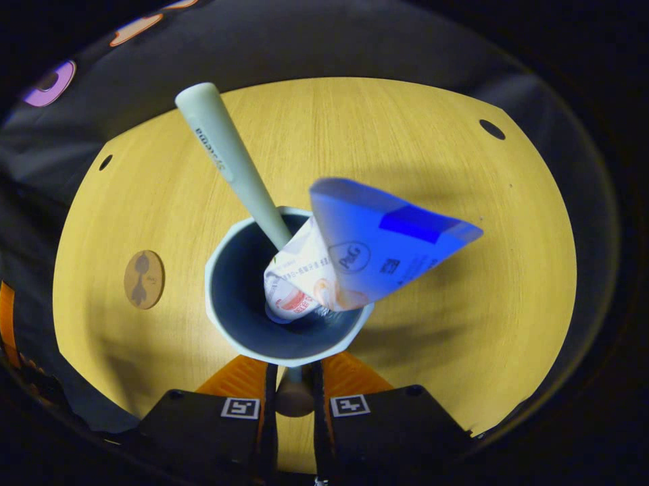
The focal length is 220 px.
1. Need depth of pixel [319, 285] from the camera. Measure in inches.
3.0 in
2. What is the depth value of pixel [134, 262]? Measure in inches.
7.9 in
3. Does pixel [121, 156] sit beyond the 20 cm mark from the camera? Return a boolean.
True
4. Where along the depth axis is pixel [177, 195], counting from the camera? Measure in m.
0.223 m
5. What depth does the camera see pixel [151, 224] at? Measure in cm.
21.5 cm
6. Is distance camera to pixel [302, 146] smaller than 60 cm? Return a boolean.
True
